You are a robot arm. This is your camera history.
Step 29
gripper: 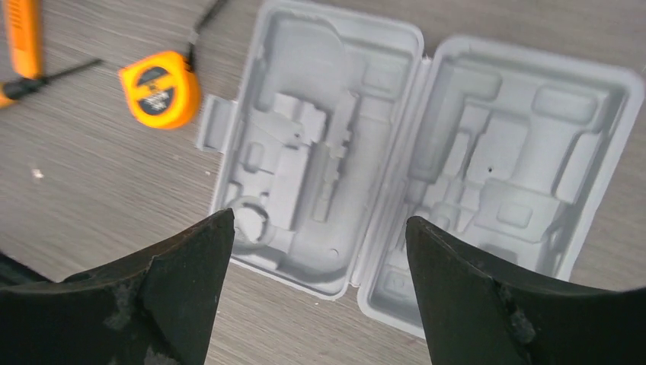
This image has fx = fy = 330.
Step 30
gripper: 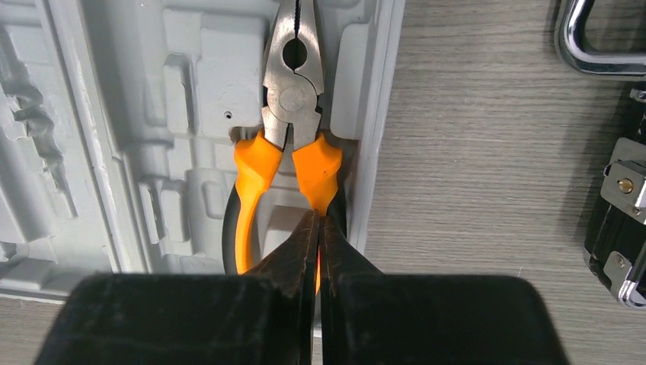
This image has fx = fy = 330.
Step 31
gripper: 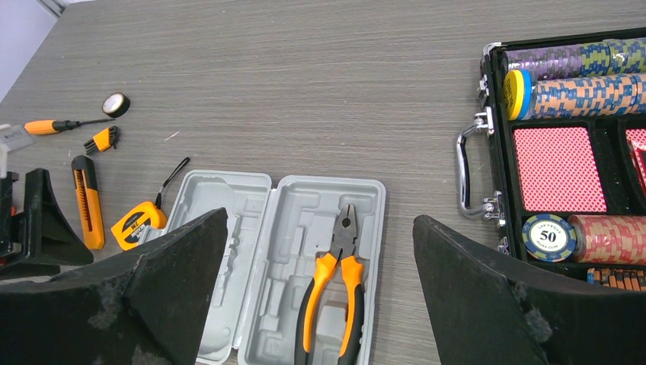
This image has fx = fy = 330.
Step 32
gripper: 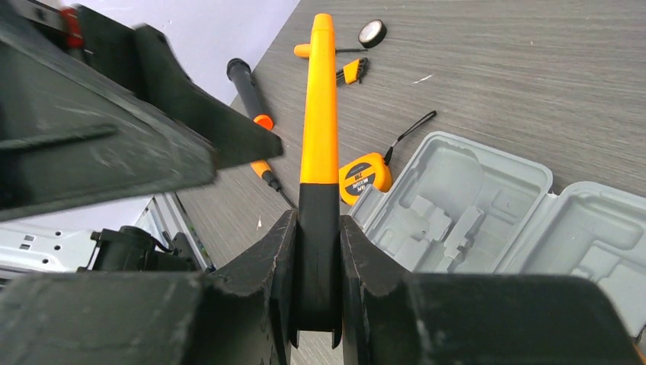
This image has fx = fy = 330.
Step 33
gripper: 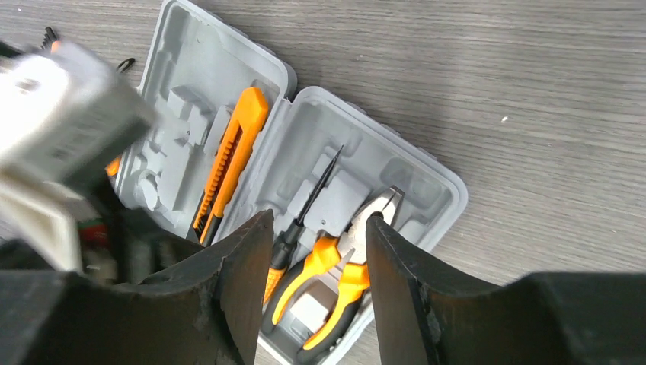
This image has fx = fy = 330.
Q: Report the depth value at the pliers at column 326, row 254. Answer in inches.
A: About 8.6 in.
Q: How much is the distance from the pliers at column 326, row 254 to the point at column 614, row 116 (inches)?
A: They're about 6.9 in apart.
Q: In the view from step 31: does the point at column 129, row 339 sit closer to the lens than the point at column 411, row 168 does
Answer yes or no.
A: yes
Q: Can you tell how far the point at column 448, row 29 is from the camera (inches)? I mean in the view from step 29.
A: About 9.1 in from the camera.
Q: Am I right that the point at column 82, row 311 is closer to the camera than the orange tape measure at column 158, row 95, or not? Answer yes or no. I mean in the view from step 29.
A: yes
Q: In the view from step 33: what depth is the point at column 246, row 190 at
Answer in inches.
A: That's 9.5 in.
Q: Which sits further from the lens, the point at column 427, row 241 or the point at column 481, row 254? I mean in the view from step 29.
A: the point at column 427, row 241
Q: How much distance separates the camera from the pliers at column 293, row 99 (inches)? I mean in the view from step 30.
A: Maybe 5.2 in.
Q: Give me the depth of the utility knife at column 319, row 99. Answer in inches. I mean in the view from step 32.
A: It's 5.7 in away.
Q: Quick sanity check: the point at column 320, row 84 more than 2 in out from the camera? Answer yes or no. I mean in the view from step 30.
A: yes
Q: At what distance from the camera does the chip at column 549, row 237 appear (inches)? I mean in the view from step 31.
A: It's about 11.0 in away.
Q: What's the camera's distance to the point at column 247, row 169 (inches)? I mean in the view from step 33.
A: About 9.2 in from the camera.
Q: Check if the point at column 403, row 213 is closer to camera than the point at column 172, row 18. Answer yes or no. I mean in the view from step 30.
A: no
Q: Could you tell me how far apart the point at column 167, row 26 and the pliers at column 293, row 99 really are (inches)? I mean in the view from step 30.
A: Close to 2.3 in.
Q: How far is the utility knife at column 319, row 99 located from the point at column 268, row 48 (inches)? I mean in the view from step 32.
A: Around 27.5 in, point to point.
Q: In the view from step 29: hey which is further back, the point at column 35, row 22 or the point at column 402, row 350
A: The point at column 35, row 22 is deeper.
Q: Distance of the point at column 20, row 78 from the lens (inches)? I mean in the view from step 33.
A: It's roughly 3.8 in from the lens.
